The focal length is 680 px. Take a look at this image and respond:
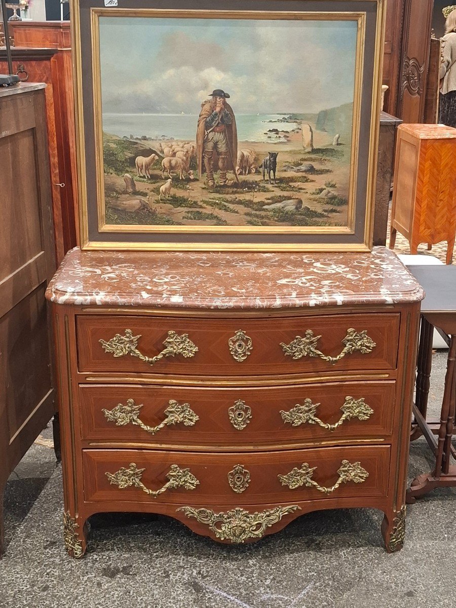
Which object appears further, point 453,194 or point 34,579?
point 453,194

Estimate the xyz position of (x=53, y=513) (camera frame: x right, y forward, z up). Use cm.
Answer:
(-69, 267, -82)

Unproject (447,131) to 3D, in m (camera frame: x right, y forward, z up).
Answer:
(1.70, 5.25, 1.33)

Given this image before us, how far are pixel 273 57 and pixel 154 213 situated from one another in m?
0.69

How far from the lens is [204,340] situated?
216 centimetres

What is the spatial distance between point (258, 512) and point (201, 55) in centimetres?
159

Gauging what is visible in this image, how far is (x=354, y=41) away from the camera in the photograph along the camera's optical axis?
235 centimetres

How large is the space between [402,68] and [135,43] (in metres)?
5.51

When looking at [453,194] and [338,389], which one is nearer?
[338,389]

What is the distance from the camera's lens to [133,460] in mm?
2311

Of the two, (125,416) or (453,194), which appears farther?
(453,194)

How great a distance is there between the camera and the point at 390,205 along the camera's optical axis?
7.35m

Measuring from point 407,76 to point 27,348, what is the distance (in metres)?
5.83

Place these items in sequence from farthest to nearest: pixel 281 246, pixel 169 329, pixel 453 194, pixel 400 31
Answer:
1. pixel 400 31
2. pixel 453 194
3. pixel 281 246
4. pixel 169 329

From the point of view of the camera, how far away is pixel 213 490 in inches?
91.9

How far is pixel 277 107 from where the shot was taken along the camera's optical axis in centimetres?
241

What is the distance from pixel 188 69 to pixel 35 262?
3.02ft

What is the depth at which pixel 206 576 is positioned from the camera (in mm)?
2350

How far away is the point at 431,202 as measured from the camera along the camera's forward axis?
5.32m

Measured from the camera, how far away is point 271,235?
2.53 meters

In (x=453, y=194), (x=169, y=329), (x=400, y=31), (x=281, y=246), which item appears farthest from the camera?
(x=400, y=31)

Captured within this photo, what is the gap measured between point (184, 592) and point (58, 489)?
2.64ft

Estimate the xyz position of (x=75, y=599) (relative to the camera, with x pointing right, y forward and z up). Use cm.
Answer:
(-50, 224, -97)
